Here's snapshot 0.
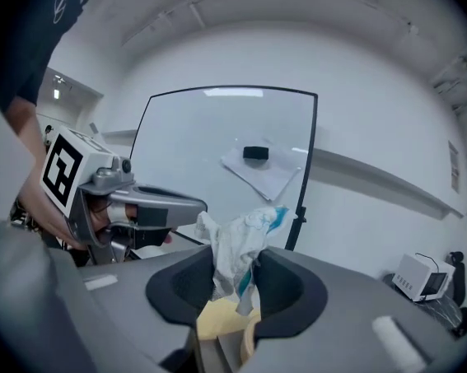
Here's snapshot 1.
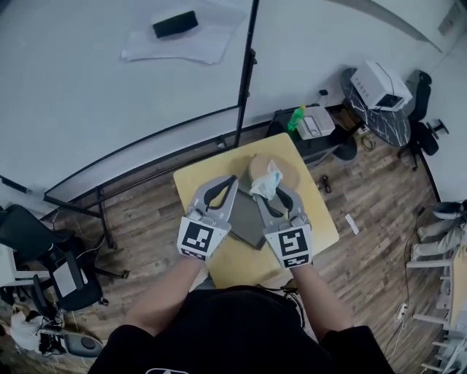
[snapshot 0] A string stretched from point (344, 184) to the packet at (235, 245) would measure 984 mm.
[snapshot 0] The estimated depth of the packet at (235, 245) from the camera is 93 mm.
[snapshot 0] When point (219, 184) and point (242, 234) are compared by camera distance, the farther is point (219, 184).
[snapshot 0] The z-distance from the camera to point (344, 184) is 690 mm.
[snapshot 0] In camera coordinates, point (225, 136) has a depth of 602 mm.
